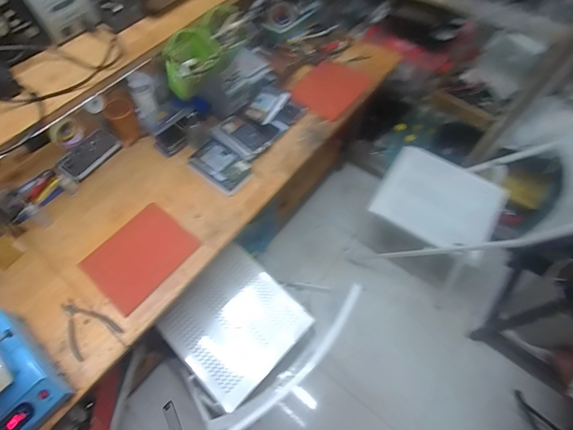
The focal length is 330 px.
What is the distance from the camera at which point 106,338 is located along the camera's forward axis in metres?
0.709

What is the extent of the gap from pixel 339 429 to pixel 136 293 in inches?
39.60

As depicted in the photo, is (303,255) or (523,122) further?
(303,255)

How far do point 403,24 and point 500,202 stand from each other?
2.443 ft

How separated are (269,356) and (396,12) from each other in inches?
51.90

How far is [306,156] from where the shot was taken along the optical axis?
101.0 centimetres

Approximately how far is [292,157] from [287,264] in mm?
646

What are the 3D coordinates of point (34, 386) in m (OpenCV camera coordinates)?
(-0.478, 0.325, 0.582)

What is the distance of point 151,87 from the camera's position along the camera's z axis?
39.95 inches

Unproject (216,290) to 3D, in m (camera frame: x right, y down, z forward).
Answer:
(-0.303, 0.320, 1.381)

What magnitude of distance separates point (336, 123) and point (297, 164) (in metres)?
0.214

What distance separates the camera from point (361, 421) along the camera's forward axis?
129.3 centimetres

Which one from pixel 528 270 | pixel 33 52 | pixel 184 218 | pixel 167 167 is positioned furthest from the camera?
pixel 528 270

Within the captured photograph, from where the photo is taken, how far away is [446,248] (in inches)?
45.06

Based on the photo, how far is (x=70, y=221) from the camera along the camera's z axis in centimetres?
86.4

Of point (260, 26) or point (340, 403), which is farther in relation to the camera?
point (340, 403)

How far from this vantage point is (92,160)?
37.41 inches

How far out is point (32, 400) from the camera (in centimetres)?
57.9

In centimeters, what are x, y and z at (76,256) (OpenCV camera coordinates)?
(-54.7, 10.9, 81.1)

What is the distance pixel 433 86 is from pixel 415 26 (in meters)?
0.228

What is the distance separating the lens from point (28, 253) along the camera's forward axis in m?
0.800

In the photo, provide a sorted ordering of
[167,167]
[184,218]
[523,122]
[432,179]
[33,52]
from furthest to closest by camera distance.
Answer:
[432,179]
[523,122]
[167,167]
[184,218]
[33,52]

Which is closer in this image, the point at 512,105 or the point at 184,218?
the point at 184,218
